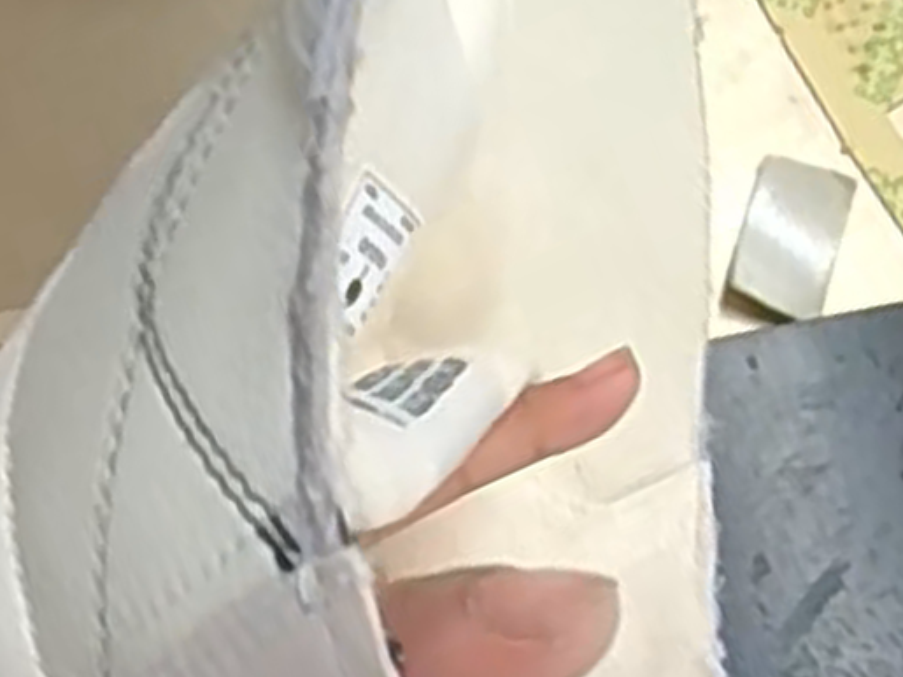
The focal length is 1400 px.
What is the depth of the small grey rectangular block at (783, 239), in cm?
44.8
